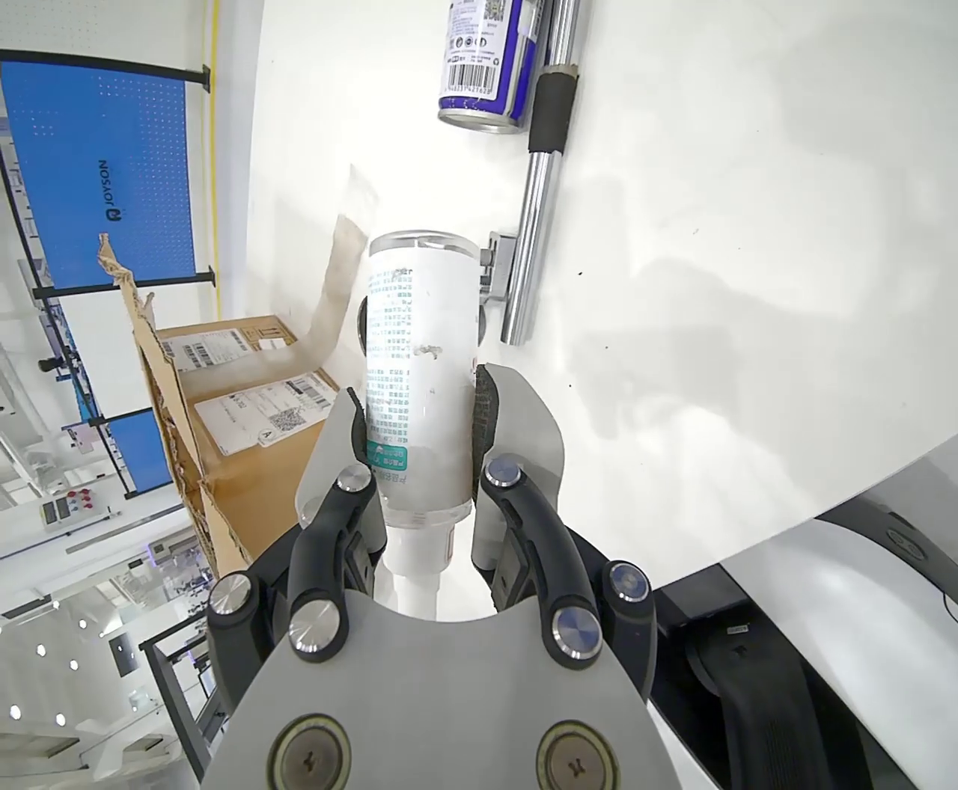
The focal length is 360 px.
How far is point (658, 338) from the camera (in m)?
0.167
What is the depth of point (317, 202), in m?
0.357
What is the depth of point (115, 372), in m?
2.989
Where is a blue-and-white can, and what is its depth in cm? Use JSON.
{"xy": [490, 37], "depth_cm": 14.8}
